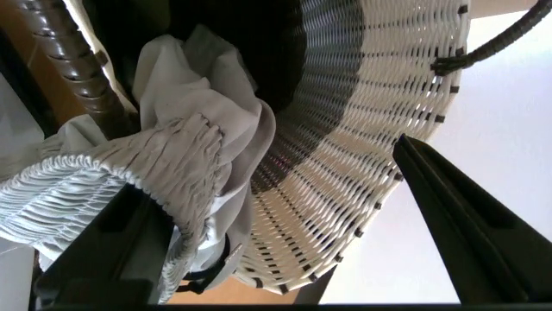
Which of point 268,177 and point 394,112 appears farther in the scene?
point 268,177

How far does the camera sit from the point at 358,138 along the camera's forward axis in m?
0.35

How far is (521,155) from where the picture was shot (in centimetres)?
53.6

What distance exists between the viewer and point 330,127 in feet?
1.32

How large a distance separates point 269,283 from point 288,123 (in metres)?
0.28

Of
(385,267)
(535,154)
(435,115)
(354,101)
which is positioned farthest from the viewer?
(385,267)

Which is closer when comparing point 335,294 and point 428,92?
point 428,92

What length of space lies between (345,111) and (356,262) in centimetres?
54.1

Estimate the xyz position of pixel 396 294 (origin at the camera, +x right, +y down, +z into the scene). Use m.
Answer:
(0.290, 0.326, 0.662)

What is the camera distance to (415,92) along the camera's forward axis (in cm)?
30.3

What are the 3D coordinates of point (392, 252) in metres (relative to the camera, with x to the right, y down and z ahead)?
(0.296, 0.239, 0.697)

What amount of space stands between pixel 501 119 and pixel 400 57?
421 millimetres

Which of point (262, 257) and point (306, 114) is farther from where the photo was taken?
point (306, 114)

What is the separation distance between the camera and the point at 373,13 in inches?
13.23

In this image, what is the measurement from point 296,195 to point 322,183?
0.128 ft

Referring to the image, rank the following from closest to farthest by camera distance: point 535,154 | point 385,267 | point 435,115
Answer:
point 435,115 < point 535,154 < point 385,267

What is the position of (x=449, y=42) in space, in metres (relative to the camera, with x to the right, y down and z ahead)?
(0.165, -0.107, 0.262)

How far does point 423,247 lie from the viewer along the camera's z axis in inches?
25.02

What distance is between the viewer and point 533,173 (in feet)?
1.69

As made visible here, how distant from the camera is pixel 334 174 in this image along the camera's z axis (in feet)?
1.16

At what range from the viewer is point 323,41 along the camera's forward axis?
436 millimetres

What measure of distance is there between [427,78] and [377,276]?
22.97 inches
